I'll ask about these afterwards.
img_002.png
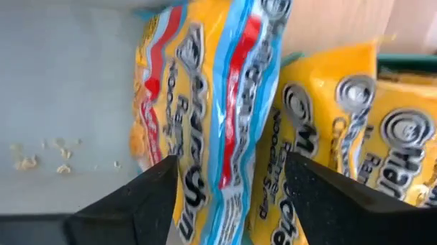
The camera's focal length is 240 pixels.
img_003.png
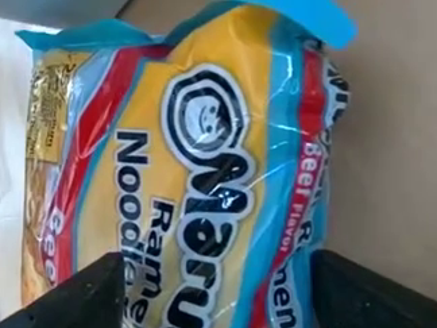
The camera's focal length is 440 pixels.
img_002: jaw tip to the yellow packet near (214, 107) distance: 36 mm
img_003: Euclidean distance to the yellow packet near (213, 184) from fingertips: 30 mm
